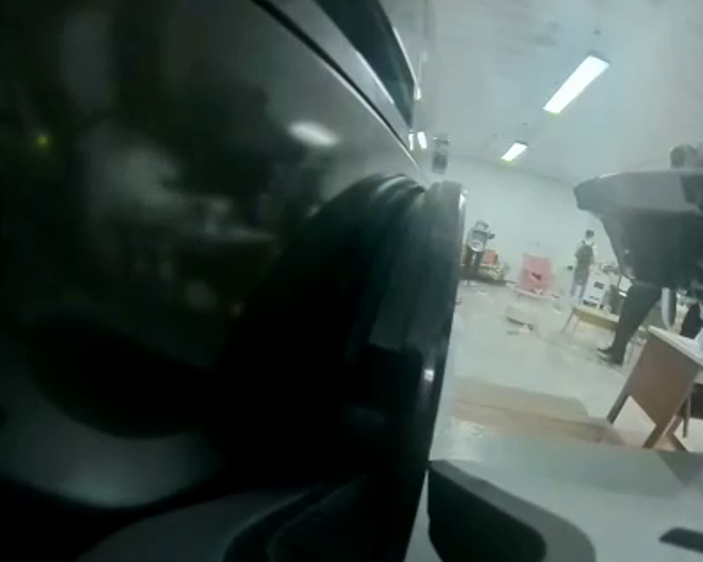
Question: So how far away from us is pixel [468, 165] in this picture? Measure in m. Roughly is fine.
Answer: 5.4 m.

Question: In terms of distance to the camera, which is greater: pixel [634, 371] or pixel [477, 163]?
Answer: Pixel [477, 163].

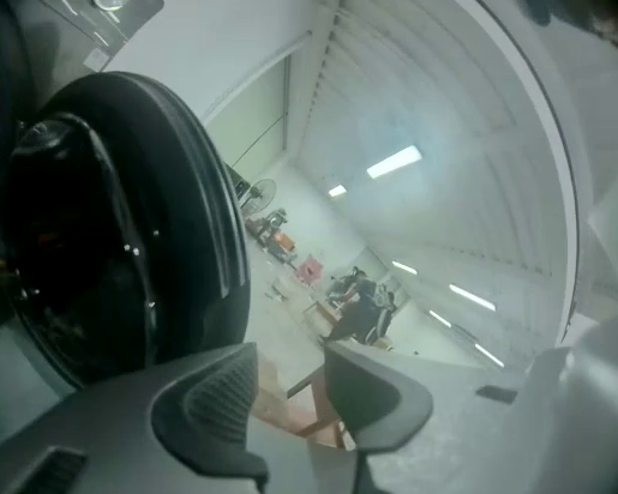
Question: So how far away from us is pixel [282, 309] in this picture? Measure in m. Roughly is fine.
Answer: 2.8 m.

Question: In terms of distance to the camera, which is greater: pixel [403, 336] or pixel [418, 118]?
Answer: Pixel [403, 336].

